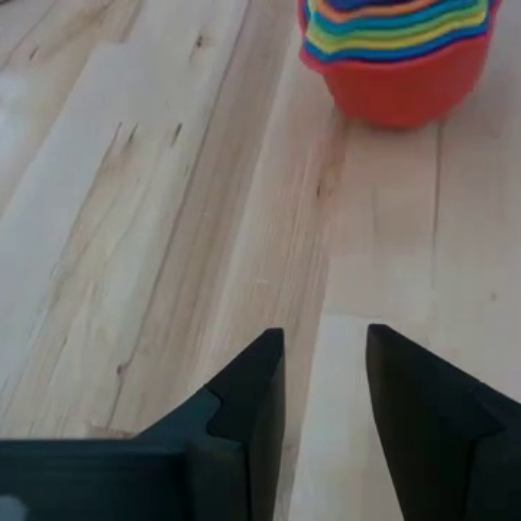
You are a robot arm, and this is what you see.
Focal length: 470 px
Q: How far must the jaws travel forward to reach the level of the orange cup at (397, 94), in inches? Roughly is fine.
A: Looks like 5 inches.
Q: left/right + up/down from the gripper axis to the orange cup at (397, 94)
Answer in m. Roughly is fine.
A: Go 0.04 metres right and 0.06 metres up.
